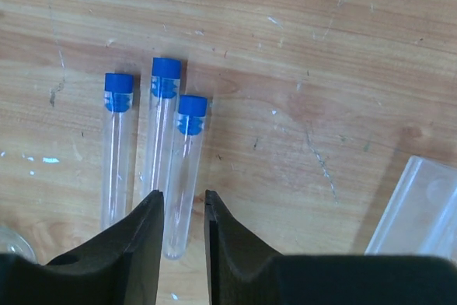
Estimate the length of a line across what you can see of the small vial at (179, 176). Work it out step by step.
True span ≈ 1.3 cm
Opposite edges: (170, 175), (196, 179)
Span in the image = √((196 − 170)² + (179 − 175)²) = 26 px
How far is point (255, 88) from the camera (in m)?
0.154
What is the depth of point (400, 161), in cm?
15.6
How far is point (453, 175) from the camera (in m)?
0.154
